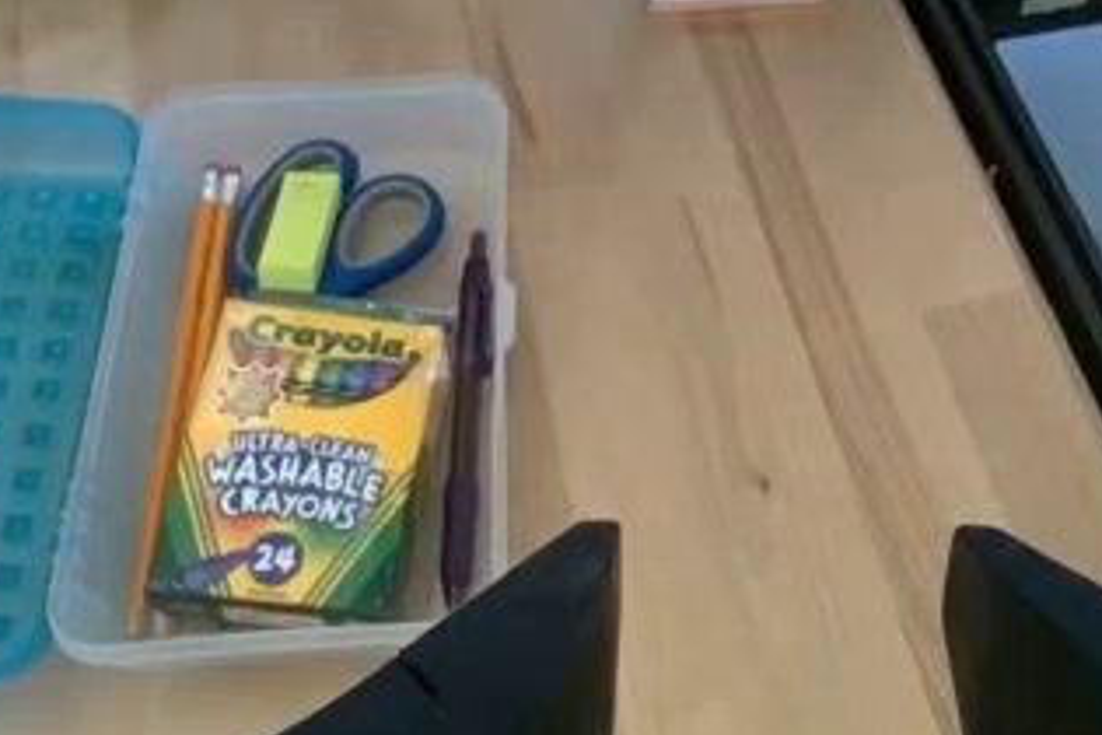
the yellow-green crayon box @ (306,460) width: 7.8 centimetres.
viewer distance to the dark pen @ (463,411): 37.6 centimetres.
